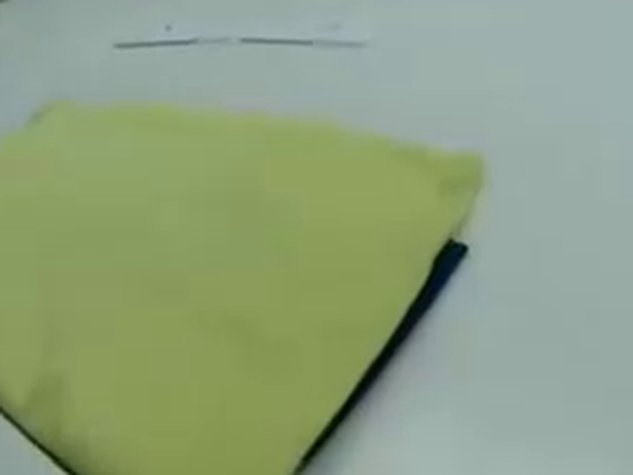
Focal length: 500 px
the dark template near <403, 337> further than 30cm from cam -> No
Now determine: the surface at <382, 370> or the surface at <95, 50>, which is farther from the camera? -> The surface at <95, 50> sits farther back.
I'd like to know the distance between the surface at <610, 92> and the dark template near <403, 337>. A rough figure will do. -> It's about 26cm.
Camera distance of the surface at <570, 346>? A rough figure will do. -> The surface at <570, 346> sits about 17cm away.
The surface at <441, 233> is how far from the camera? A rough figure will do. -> The surface at <441, 233> sits about 21cm away.
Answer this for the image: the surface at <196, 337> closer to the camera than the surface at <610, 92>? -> Yes
